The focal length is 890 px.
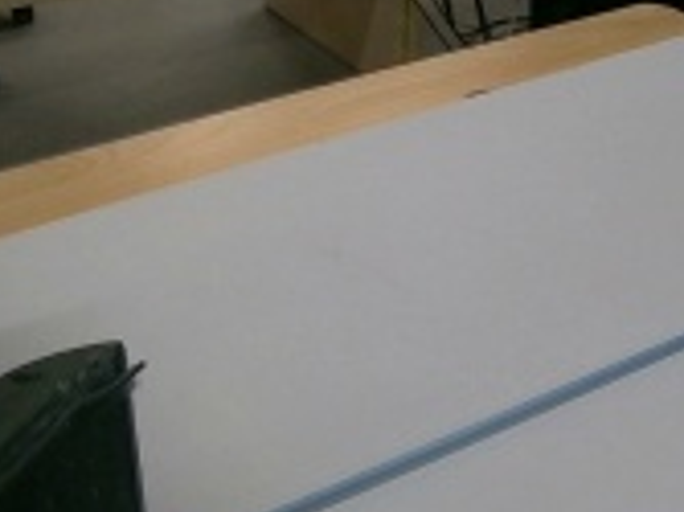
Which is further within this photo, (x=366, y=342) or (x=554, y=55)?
(x=554, y=55)

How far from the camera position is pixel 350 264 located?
0.415 meters

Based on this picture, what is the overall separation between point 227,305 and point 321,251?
0.056m

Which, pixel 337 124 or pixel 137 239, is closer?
pixel 137 239

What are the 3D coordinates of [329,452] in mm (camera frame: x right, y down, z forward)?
(-4, 72, 323)

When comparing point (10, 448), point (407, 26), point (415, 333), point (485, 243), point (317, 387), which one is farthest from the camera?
point (407, 26)

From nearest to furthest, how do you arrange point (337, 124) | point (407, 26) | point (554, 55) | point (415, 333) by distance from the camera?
point (415, 333) → point (337, 124) → point (554, 55) → point (407, 26)

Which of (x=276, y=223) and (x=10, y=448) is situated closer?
(x=10, y=448)

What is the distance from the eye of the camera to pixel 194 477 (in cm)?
31.4

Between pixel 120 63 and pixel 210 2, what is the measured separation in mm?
354

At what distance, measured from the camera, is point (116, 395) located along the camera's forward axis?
0.088m

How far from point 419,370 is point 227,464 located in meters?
0.087

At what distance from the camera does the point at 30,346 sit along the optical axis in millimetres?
371

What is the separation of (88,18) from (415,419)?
1.901 meters

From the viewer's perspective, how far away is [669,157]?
49.5 cm

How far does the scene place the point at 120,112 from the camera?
5.594 feet

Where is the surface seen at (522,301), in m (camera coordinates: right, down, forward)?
(0.081, 0.020, 0.392)

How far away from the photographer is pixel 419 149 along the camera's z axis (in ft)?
1.648

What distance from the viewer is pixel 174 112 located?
5.592 ft

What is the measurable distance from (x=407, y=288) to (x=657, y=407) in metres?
0.122

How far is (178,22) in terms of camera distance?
2.042 meters

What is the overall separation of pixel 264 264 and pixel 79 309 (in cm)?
8.2

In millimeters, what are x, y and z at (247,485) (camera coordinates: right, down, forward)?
(-32, 81, 311)
